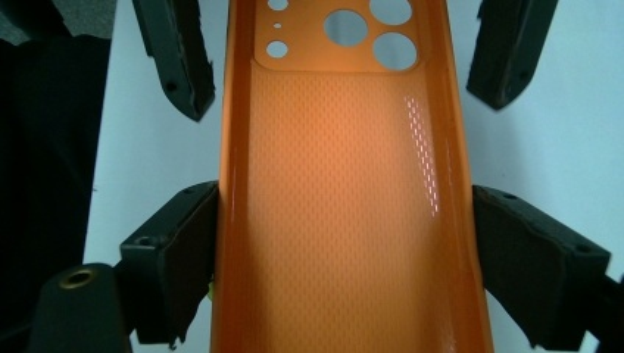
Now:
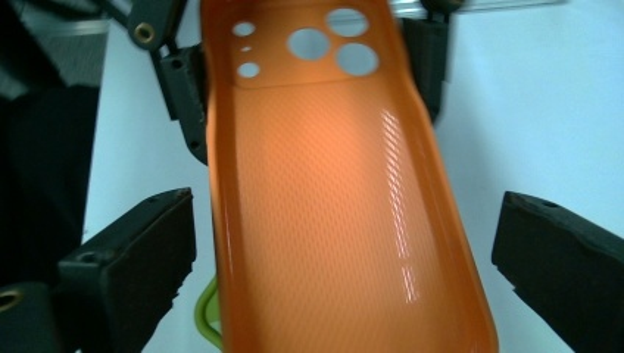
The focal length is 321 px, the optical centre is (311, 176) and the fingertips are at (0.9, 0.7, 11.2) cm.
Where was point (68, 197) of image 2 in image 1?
[75, 155]
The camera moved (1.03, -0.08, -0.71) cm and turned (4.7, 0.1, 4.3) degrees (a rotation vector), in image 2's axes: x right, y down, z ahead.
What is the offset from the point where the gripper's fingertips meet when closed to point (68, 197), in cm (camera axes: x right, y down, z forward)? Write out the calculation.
Same point in image 1: (75, 155)
Lens distortion: small
Without the rotation = (75, 155) rotated by (-4.7, -0.1, -4.3) degrees = (74, 199)
Parallax in x = 74 - 68 = 6 px, too small to triangulate
Depth by eye ≈ 23.8 cm
Right of the camera ≈ -18.2 cm
Down from the camera ≈ 1.6 cm
Offset = (right, down, depth) - fingertips = (-18.2, 1.6, 23.8) - (0.9, 0.7, 11.2) = (-19.1, 0.9, 12.6) cm
Is that point where the fingertips would close? no
